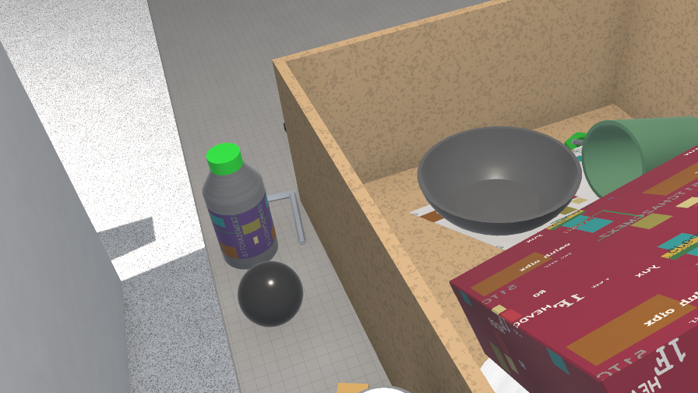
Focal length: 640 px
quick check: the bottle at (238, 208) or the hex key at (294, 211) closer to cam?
bottle
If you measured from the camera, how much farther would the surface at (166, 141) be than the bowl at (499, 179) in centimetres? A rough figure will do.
172
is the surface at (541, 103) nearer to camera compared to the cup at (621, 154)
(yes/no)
No
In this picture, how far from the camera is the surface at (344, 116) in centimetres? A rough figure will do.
63
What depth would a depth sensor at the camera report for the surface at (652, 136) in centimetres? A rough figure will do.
45
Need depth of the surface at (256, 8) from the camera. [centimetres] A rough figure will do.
107
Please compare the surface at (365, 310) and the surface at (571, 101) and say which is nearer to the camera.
surface at (365, 310)
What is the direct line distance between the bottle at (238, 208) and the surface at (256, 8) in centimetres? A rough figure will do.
60
